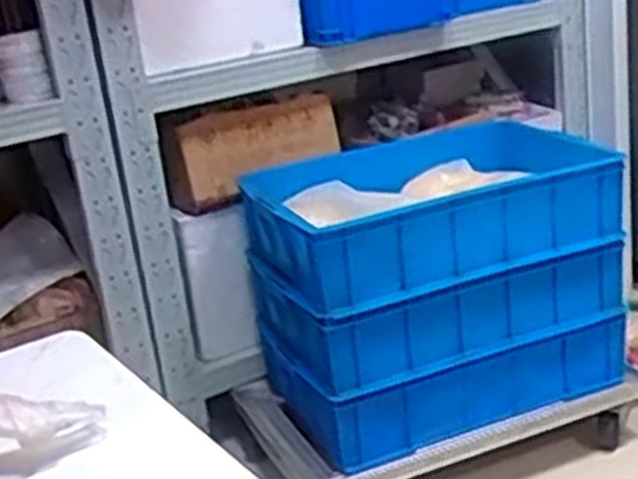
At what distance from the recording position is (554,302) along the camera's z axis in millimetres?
1819

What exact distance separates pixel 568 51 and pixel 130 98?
3.711 feet

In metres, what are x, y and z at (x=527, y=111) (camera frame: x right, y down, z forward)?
(0.524, -0.321, 2.440)

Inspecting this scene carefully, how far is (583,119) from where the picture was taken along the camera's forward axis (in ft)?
7.720

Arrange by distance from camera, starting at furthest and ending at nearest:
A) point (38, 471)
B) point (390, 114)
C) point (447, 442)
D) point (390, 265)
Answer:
point (390, 114) → point (447, 442) → point (390, 265) → point (38, 471)

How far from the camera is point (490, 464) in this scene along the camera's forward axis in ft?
6.153

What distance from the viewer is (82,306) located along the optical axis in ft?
6.413

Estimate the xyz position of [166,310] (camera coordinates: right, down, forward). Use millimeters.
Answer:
(-294, 138, 1911)

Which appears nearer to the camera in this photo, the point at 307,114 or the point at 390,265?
the point at 390,265

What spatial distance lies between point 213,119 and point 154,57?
20.0 cm

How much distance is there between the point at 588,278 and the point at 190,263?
767 millimetres

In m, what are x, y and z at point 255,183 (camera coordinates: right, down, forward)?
(-0.121, -0.107, 1.878)

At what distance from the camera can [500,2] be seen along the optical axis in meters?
2.202

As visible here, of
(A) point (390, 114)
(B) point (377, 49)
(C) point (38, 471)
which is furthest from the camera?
(A) point (390, 114)

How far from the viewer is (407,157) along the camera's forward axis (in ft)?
6.827

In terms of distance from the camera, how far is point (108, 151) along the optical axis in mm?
1744

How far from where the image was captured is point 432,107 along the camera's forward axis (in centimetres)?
235.8

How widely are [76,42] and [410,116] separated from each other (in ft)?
3.140

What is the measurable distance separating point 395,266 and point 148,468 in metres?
1.158

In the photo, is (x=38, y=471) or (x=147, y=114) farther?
(x=147, y=114)

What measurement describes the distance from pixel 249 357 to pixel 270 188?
1.300 feet

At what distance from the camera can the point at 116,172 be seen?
67.31 inches

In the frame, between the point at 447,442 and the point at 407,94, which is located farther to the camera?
the point at 407,94
